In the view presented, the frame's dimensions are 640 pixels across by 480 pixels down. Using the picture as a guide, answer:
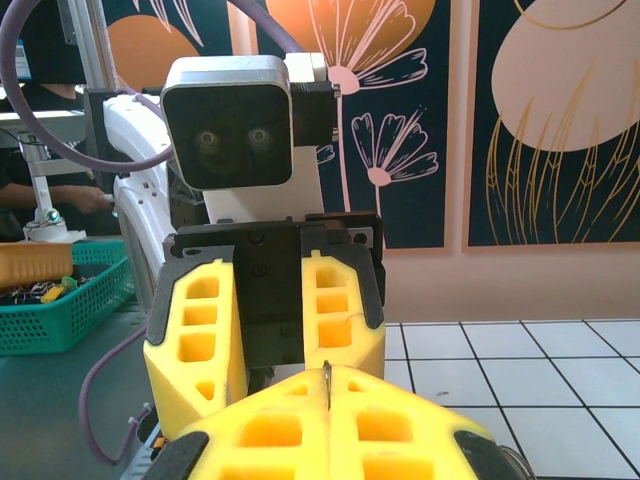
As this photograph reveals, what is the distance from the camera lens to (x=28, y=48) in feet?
2.493

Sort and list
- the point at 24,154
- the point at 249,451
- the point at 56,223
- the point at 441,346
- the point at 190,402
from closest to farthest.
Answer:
the point at 249,451 → the point at 190,402 → the point at 441,346 → the point at 24,154 → the point at 56,223

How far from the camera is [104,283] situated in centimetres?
73.3

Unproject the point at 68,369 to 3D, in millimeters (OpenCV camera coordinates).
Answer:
(-397, 198, 619)

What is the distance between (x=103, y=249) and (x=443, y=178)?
2.473 feet

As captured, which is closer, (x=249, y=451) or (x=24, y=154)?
(x=249, y=451)

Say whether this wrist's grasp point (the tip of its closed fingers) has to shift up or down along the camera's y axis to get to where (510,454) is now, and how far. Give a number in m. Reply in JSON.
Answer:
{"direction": "down", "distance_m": 0.189}

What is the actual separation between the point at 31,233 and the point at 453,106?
1219 mm

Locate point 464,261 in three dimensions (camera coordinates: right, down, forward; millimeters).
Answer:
(264, 32, 719)

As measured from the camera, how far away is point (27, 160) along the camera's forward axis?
2.514 ft

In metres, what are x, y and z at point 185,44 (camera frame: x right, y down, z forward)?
(-0.223, -0.332, 0.651)

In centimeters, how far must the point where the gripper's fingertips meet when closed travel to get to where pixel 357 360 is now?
2.2

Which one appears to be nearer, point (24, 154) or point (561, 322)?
point (561, 322)

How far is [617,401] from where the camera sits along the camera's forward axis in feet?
1.561

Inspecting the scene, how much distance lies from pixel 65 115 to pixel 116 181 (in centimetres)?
46.4

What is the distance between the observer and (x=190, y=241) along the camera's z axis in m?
0.160

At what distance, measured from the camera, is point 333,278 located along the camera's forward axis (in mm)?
143

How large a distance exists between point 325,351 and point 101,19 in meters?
0.756

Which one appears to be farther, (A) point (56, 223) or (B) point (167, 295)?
(A) point (56, 223)

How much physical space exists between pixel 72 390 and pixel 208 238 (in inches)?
21.88

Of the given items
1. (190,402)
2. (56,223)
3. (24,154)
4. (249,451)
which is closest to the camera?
(249,451)

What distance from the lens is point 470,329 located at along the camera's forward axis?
25.64 inches

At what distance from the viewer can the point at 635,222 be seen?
2.205ft

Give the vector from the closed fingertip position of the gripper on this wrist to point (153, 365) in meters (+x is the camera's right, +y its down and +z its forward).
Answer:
(-0.050, 0.000, 0.019)

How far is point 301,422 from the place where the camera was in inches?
2.67

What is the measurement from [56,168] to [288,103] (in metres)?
0.846

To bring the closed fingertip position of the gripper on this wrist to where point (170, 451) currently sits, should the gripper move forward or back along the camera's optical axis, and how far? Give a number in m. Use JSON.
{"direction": "back", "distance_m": 0.034}
